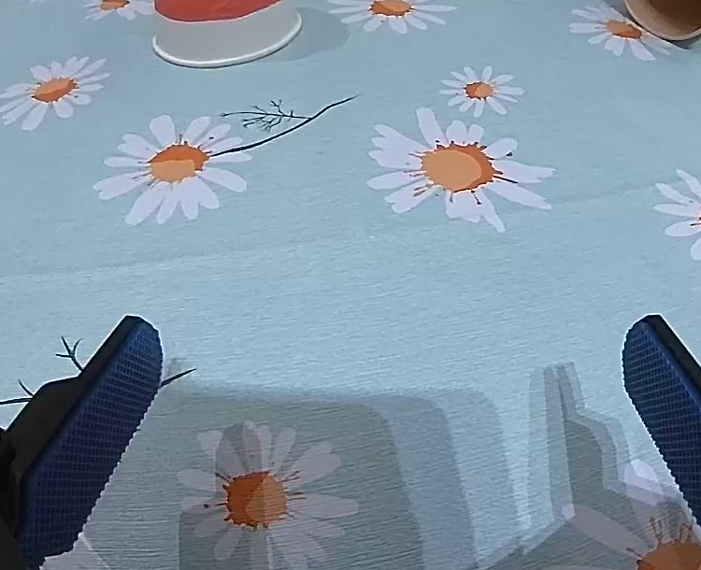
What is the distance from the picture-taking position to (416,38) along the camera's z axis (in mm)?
263

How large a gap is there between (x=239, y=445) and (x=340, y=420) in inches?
1.04

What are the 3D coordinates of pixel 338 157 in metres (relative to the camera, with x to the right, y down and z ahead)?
(-0.004, -0.047, 0.208)

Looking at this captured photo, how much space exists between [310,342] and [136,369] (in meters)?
0.06

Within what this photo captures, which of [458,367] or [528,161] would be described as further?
[528,161]

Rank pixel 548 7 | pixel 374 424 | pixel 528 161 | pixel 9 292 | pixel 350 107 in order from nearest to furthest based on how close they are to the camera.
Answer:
pixel 374 424
pixel 9 292
pixel 528 161
pixel 350 107
pixel 548 7

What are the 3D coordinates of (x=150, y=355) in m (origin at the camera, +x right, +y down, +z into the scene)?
(-0.041, 0.016, 0.114)

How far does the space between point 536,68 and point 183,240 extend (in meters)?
0.18

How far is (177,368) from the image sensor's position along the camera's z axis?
0.15 meters

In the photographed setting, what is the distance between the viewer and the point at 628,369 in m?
0.11

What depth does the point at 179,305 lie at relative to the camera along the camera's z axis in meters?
0.17

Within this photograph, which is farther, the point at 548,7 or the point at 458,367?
the point at 548,7

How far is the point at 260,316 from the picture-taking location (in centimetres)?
16.6

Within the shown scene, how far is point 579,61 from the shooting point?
249 mm

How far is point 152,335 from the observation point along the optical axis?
0.12m

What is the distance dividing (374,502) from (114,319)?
9.2cm

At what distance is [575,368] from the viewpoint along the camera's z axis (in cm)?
15.1

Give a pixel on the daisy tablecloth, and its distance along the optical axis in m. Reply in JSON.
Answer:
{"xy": [354, 225], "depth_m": 0.187}
